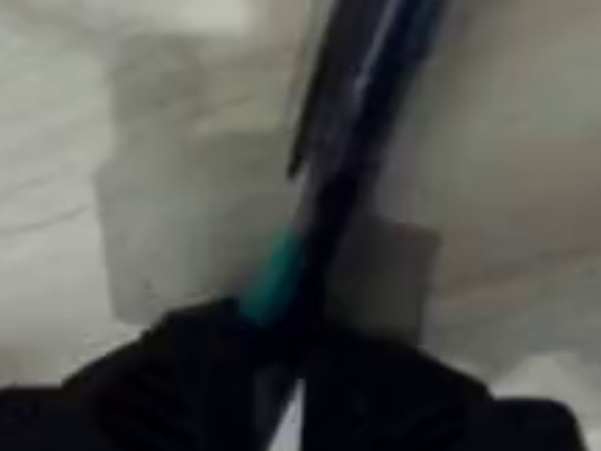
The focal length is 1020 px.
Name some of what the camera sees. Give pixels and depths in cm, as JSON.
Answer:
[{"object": "dark pen", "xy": [365, 29], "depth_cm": 17.7}]

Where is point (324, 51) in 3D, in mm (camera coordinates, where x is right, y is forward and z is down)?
(4, 168, -28)

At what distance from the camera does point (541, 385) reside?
211 mm

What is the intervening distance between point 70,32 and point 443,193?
70mm

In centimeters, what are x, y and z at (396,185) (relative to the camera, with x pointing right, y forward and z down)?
(1.7, 18.2, -0.7)

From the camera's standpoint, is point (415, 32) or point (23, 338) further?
point (23, 338)

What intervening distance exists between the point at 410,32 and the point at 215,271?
0.06 metres

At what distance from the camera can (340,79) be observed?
0.579 feet

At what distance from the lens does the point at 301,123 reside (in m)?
0.18

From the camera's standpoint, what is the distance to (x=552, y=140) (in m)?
0.17

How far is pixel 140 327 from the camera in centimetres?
20.6

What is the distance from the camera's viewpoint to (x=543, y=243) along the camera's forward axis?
7.42 inches

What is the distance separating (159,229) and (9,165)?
0.097ft

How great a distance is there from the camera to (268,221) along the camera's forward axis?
0.19 metres

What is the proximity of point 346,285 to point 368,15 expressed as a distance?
2.07 inches

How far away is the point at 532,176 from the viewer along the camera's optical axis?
180 mm
